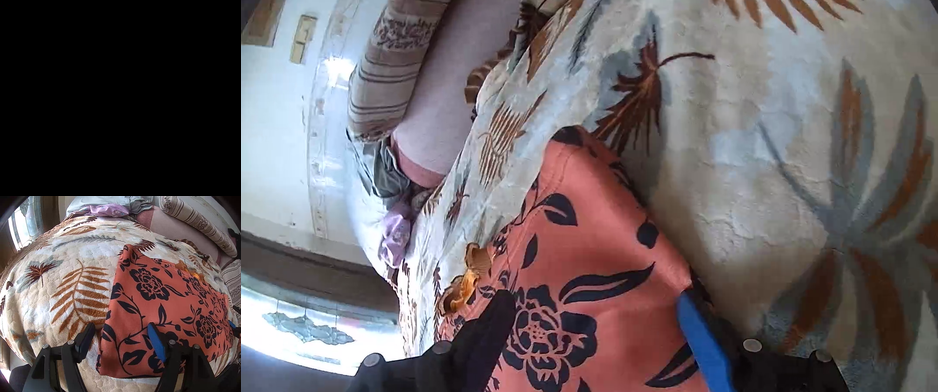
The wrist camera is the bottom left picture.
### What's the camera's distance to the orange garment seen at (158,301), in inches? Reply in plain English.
The orange garment seen at (158,301) is at a depth of 5.5 in.

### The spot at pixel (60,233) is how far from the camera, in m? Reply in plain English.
Measured from the camera, the spot at pixel (60,233) is 0.296 m away.

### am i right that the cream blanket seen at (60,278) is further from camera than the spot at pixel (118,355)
Yes.

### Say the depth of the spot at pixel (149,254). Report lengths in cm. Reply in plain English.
Relative to the camera, the spot at pixel (149,254) sits at a depth of 26.1 cm.

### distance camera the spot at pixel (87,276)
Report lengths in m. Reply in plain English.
In camera coordinates, the spot at pixel (87,276) has a depth of 0.167 m.

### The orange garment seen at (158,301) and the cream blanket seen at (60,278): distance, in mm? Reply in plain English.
The straight-line distance between the orange garment seen at (158,301) and the cream blanket seen at (60,278) is 191 mm.

